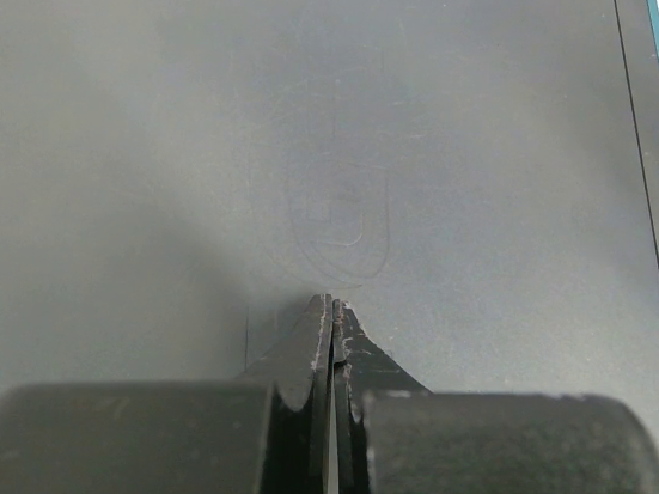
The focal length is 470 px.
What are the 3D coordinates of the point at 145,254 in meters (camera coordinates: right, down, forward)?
(-0.060, 0.002, 0.154)

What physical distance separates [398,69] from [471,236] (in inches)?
2.78

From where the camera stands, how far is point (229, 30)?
0.583 feet

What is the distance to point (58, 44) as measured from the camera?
6.66 inches

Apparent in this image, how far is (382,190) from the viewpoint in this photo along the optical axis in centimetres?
16.8

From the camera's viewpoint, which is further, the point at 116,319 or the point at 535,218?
the point at 535,218

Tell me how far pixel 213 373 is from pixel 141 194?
65 millimetres

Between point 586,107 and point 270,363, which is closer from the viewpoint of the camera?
point 270,363

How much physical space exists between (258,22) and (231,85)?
0.097 feet

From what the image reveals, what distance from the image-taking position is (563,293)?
16.5 centimetres

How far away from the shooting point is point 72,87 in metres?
0.166

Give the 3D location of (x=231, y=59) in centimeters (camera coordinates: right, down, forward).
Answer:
(-3.7, -7.0, 17.5)

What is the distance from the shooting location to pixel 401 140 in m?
0.174

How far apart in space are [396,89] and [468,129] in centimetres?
3.2

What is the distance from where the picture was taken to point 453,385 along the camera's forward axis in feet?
0.504

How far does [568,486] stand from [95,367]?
0.479 feet

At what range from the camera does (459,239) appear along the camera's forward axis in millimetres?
166

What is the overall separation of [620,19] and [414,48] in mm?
95

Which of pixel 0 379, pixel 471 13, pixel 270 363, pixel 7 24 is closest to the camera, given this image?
pixel 270 363

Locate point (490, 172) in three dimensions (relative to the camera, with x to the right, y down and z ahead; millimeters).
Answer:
(61, -28, 174)

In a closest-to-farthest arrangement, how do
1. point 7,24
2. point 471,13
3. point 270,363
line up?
point 270,363, point 7,24, point 471,13

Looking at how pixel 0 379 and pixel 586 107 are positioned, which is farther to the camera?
pixel 586 107

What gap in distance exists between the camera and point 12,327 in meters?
0.145
